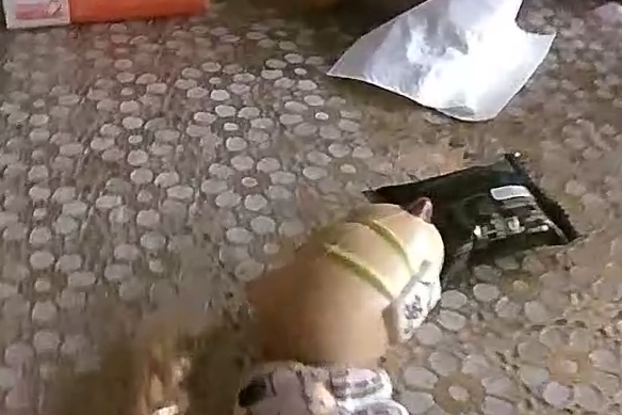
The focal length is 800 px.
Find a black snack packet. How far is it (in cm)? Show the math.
Location: (487, 213)
Edges: (456, 170), (491, 263)
Span in the image = sqrt((491 - 456)^2 + (263 - 170)^2) = 99 px
Actual span: about 4.2 cm
Depth = focal length * actual span / span in the image = 800 * 4.2 / 99 = 33.9 cm
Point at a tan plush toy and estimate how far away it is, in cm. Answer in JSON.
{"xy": [354, 283], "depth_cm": 26.4}
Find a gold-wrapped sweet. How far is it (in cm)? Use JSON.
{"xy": [162, 384], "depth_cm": 25.7}
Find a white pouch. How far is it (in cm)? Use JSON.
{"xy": [449, 43], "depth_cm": 44.5}
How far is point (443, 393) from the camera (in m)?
0.292
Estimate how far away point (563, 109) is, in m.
0.451
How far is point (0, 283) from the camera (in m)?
0.301
